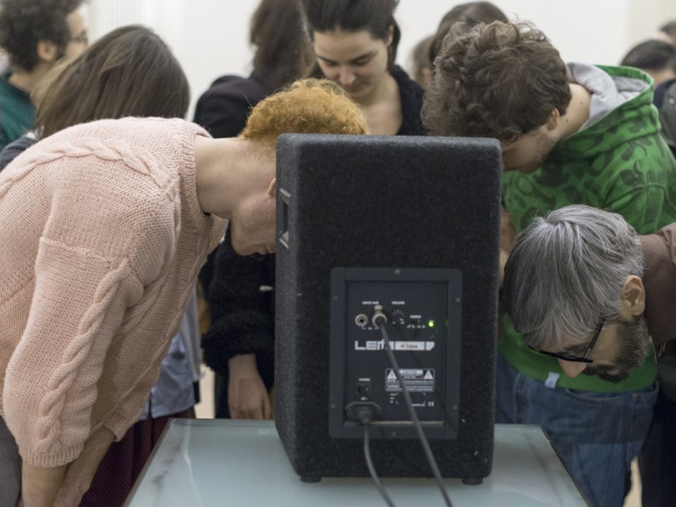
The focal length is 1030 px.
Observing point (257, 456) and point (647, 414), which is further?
point (647, 414)

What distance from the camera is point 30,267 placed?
47.4 inches

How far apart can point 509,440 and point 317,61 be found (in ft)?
3.18

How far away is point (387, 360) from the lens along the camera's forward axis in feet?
3.39

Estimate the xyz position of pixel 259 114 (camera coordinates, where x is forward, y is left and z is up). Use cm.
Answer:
(124, 9, 17)

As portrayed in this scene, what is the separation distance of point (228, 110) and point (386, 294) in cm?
101

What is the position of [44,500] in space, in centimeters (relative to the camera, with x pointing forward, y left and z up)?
(133, 37, -32)

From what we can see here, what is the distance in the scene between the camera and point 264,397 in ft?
5.90

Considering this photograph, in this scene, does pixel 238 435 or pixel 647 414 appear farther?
pixel 647 414

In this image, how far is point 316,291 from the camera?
3.35 feet

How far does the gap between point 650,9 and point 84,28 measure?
3.48 metres

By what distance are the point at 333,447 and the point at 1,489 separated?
52 cm

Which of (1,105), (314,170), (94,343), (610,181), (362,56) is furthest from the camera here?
(1,105)

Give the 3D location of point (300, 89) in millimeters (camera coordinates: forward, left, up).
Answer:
(1263, 45, 201)

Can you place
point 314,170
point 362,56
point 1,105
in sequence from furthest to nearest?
point 1,105, point 362,56, point 314,170

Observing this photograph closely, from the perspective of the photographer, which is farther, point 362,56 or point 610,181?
point 362,56

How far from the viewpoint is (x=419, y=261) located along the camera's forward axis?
101 centimetres

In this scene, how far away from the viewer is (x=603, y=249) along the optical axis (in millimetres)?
1236

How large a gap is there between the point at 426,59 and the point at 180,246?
4.39ft

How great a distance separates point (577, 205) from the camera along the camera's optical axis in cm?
132

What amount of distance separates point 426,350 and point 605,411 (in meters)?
0.65

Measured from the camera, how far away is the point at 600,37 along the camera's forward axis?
17.3 ft

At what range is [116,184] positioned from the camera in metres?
1.16
